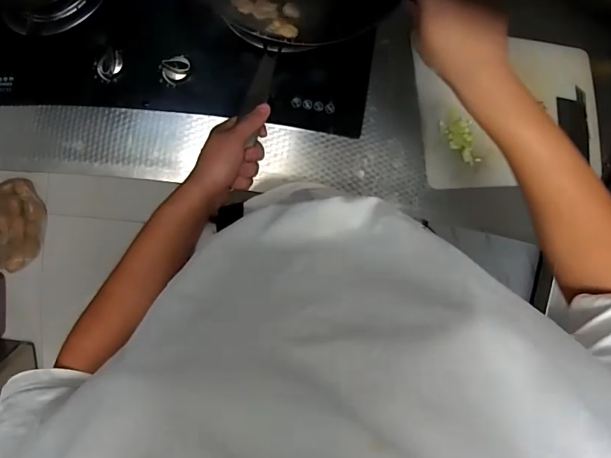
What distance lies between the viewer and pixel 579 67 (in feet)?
2.589

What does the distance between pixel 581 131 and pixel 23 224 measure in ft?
5.068

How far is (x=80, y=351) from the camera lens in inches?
14.98

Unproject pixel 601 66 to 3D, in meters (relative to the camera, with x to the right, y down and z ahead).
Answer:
(0.630, -0.382, 0.805)

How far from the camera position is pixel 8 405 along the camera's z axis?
317mm

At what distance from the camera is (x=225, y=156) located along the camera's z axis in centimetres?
50.5

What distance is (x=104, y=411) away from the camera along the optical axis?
0.242 m

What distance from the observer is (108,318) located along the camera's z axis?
1.326 feet

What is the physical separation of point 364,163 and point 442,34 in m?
0.379

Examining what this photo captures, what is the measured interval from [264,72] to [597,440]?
20.67 inches

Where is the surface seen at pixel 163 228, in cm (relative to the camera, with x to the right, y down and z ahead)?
(-14.5, -0.3, 45.7)

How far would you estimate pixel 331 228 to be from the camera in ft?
1.307

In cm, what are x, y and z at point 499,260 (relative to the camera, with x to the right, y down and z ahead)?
(49.6, 6.8, 110.7)

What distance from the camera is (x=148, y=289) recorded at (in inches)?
16.78

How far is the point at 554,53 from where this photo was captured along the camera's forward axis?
0.777 meters
